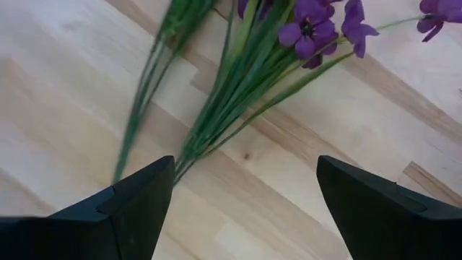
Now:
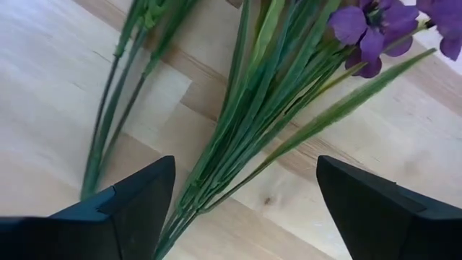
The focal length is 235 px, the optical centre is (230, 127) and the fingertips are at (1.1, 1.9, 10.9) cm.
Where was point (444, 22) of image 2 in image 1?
[350, 33]
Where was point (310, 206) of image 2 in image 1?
[278, 163]
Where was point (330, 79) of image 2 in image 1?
[287, 68]
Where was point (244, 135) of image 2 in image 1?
[227, 103]
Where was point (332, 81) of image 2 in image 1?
[288, 71]
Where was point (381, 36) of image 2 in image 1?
[312, 41]
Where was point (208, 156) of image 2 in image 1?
[203, 115]
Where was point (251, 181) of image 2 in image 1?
[233, 137]
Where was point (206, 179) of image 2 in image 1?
[201, 132]
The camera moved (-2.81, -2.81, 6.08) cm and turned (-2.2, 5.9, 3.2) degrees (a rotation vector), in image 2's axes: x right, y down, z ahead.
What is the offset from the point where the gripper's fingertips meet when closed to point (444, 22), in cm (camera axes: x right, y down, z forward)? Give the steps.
In image 1: (350, 33)
Lens distortion: small
With the camera's turn undone = (350, 33) rotated by (2.2, -5.9, -3.2) degrees = (317, 21)
Disparity in x = 317 - 444 = -127 px
Pixels from centre = 317 - 230 = 87 px
Depth = (focal length * move right - pixels from centre * move ahead) / disparity = (235 * (-2.81) - 87 * 6.08) / (-127) = (-660.35 - 528.96) / (-127) = -1189.31 / (-127) = 9.4 cm
Right of the camera = (x - centre x) * depth / focal length = (444 - 230) * 9.4 / 235 = 8.6 cm
Down from the camera = (y - centre y) * depth / focal length = (22 - 127) * 9.4 / 235 = -4.2 cm
Offset = (right, down, depth) - fingertips = (8.6, -4.2, 9.4) - (1.1, 1.9, 10.9) = (7.5, -6.1, -1.5) cm
Between the fingers? no
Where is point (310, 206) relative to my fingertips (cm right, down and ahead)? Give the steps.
In image 1: (278, 163)
Lens distortion: small
With the camera's turn undone = (278, 163) rotated by (2.2, -5.9, -3.2) degrees = (255, 151)
Disparity in x = 255 - 310 = -55 px
Pixels from centre = 255 - 230 = 25 px
Depth = (focal length * move right - pixels from centre * move ahead) / disparity = (235 * (-2.81) - 25 * 6.08) / (-55) = (-660.35 - 152) / (-55) = -812.35 / (-55) = 14.8 cm
Right of the camera = (x - centre x) * depth / focal length = (310 - 230) * 14.8 / 235 = 5.0 cm
Down from the camera = (y - centre y) * depth / focal length = (206 - 127) * 14.8 / 235 = 5.0 cm
Offset = (right, down, depth) - fingertips = (5.0, 5.0, 14.8) - (1.1, 1.9, 10.9) = (3.9, 3.1, 3.9) cm
Between the fingers? no
